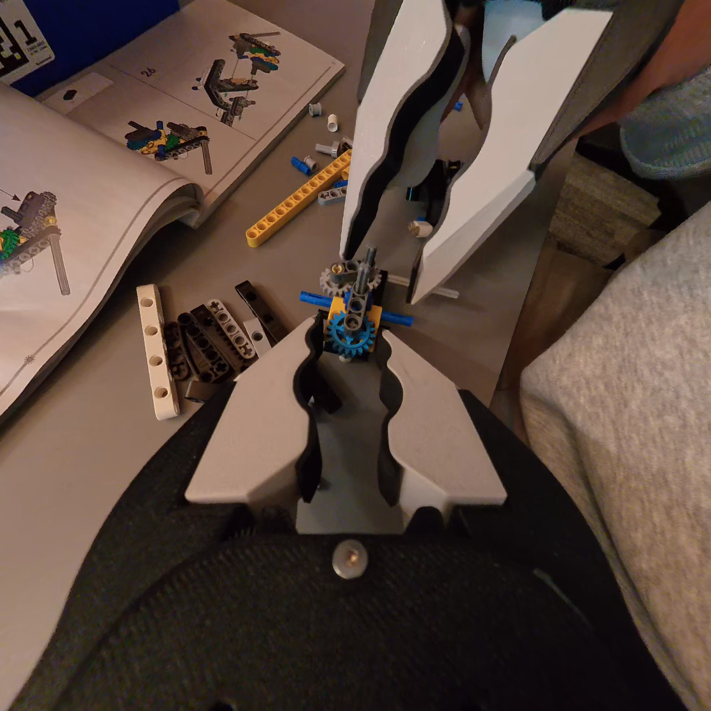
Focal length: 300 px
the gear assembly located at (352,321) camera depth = 12.8 centimeters.
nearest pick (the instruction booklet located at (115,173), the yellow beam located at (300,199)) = The instruction booklet.
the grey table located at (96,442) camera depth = 13.3 centimeters.
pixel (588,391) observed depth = 14.6 centimeters.
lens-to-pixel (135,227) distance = 14.2 centimeters.
